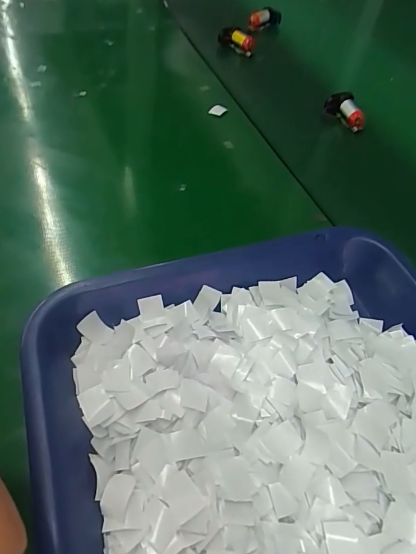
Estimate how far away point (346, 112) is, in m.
0.41
